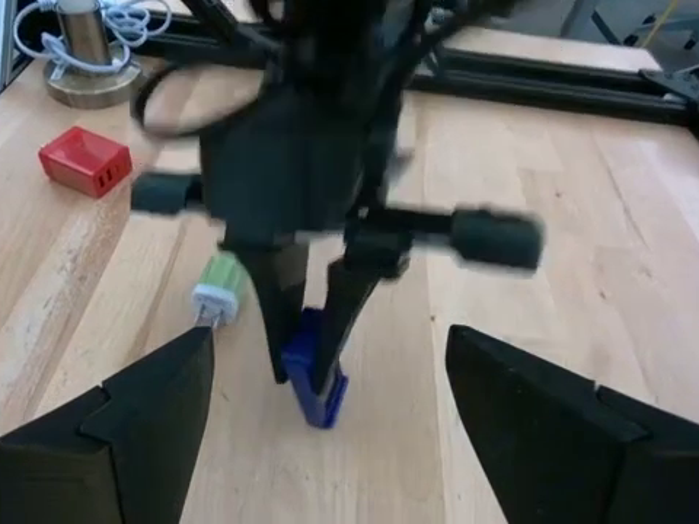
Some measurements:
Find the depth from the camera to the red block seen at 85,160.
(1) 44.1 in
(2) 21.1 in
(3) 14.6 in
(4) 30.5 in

3

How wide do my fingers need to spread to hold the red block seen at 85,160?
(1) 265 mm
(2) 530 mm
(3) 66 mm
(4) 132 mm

3

